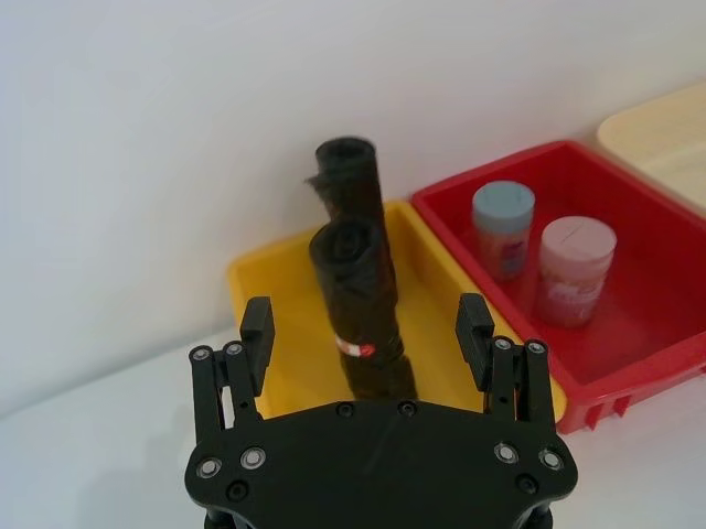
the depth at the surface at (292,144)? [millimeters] About 345 mm.
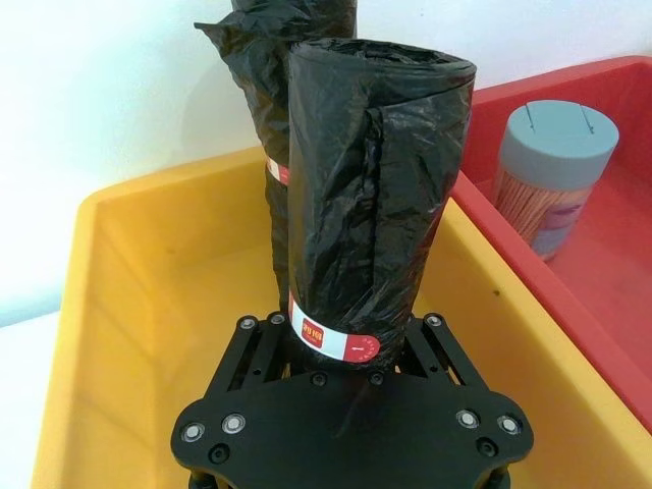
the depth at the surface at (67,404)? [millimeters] About 138 mm.
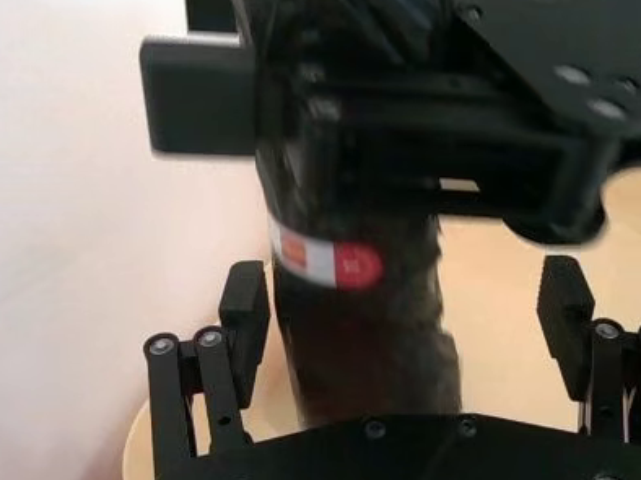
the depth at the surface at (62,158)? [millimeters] About 241 mm.
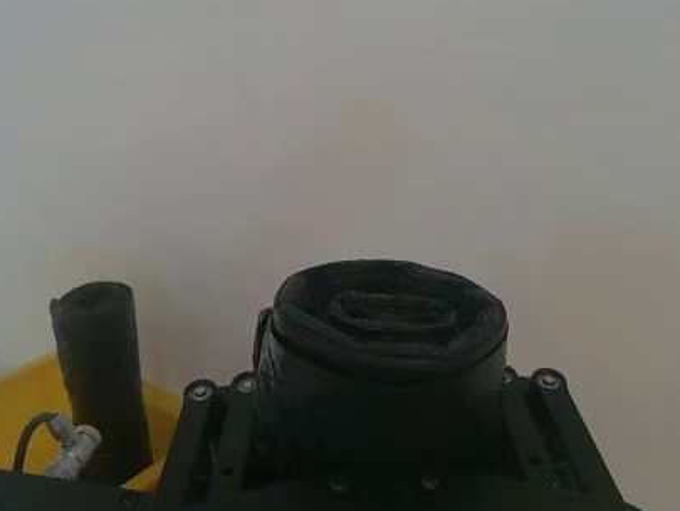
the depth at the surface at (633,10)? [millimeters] About 230 mm.
